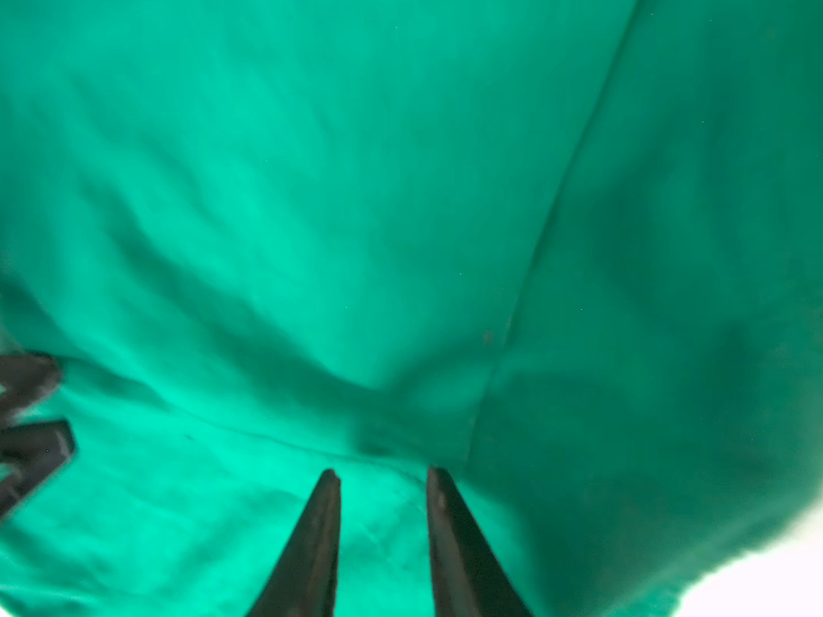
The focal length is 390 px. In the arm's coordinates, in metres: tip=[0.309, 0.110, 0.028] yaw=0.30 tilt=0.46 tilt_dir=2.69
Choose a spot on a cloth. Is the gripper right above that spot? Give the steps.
Cloth: at (386, 202)
Where the gripper would land: (395, 456)
Gap right in the image ≈ -0.002 m
Gap up in the image ≈ 0.065 m
Image right, in the arm's axes = (cos(yaw), sin(yaw)) = (cos(0.30), sin(0.30)) = (0.955, 0.296)
Image up, in the arm's axes = (-sin(yaw), cos(yaw)) = (-0.296, 0.955)
Move = gap right * image right + gap up * image up = -0.002 * (0.955, 0.296) + 0.065 * (-0.296, 0.955) = (-0.021, 0.061) m
New position = tip + move = (0.309, 0.110) + (-0.021, 0.061) = (0.288, 0.171) m
Length of the move = sqrt((-0.021)^2 + 0.061^2) = 0.065 m
Lined up (within 0.02 m)? 0.065 >= 0.02, so no
